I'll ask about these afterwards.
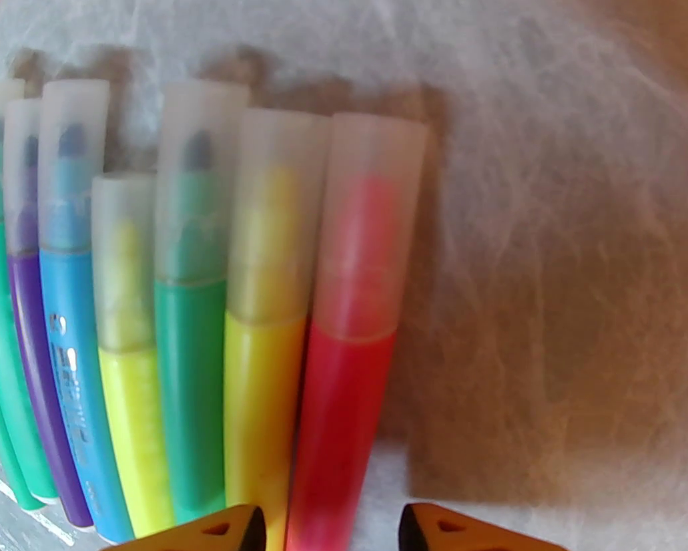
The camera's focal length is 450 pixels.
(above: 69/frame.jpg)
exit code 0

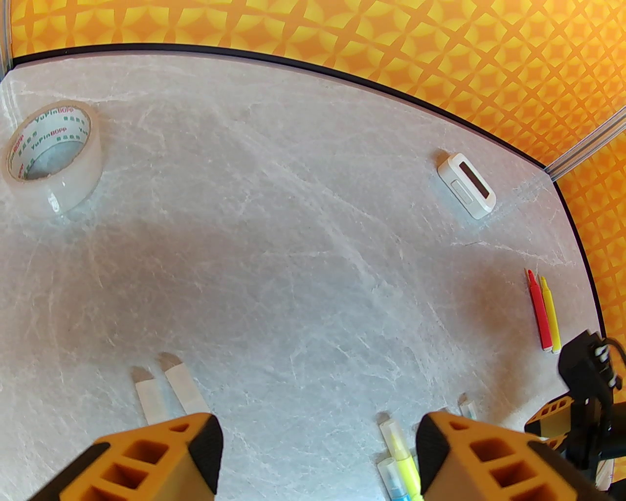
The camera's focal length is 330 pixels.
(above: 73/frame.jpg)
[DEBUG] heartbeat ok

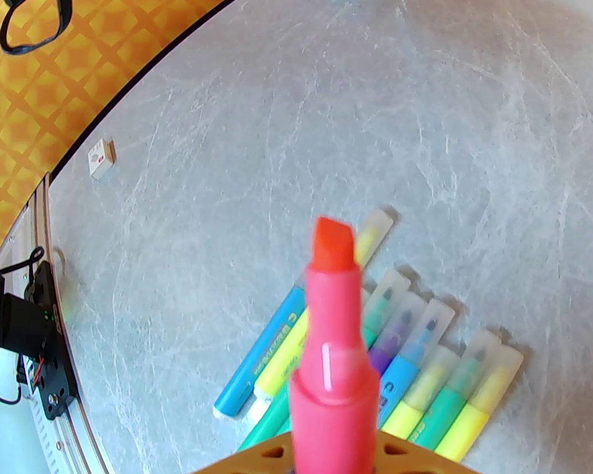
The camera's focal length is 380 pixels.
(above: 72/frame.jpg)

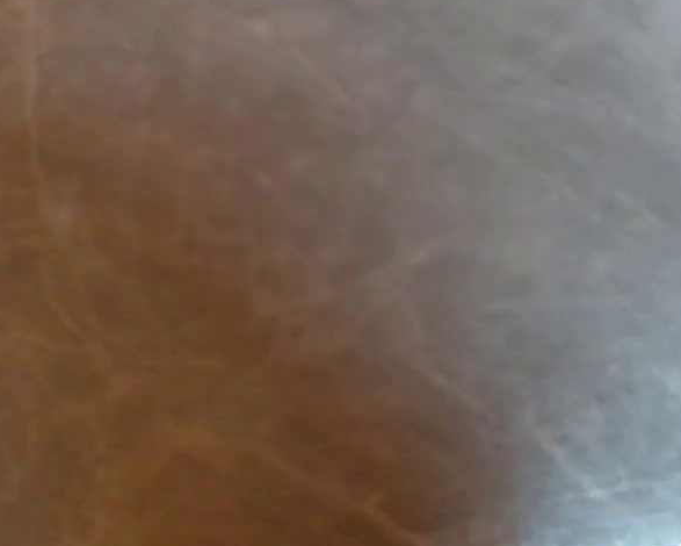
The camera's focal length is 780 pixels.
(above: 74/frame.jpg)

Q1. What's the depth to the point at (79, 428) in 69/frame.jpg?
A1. 9.1cm

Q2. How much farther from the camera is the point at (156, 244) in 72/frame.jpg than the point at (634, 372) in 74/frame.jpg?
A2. 23.3cm

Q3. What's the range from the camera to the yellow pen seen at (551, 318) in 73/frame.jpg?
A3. 37.6cm

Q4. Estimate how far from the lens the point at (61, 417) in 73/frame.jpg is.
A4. 14.7cm

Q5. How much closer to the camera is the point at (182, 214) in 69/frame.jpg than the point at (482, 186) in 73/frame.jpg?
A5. 31.4cm

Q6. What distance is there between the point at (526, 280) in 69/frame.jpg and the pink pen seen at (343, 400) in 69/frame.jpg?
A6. 4.0cm

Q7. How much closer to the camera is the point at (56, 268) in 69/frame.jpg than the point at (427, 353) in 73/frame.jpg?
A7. 20.0cm

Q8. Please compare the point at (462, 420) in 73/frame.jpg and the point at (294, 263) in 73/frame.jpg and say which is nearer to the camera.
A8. The point at (462, 420) in 73/frame.jpg

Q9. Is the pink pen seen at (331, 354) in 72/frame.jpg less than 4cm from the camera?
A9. Nope

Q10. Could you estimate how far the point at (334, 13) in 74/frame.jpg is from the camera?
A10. 7.4cm

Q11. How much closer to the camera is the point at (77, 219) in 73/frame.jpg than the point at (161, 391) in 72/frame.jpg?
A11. 5.2cm

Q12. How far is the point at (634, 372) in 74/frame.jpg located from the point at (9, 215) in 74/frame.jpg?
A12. 7.0cm

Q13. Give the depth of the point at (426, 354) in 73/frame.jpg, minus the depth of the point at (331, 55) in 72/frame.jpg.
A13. -4.8cm

